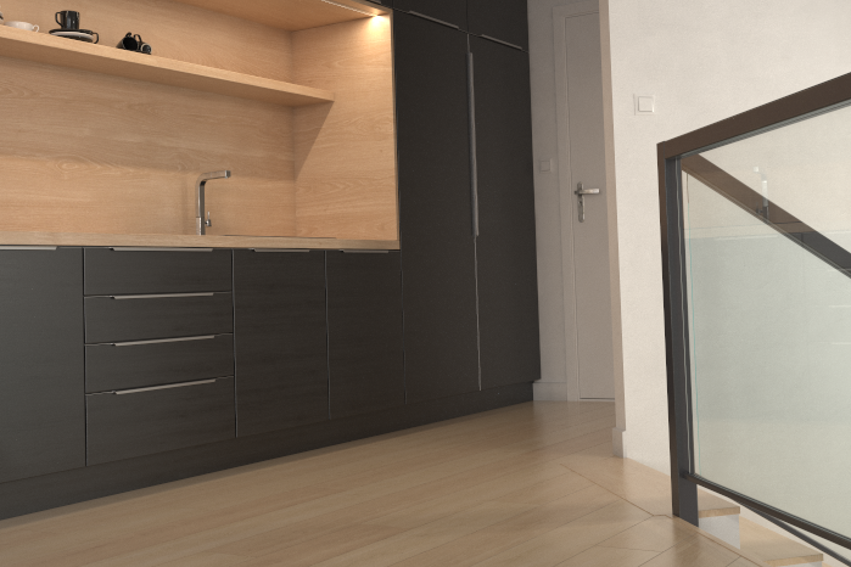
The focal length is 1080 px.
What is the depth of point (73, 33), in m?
3.898
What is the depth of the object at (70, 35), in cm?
391.2
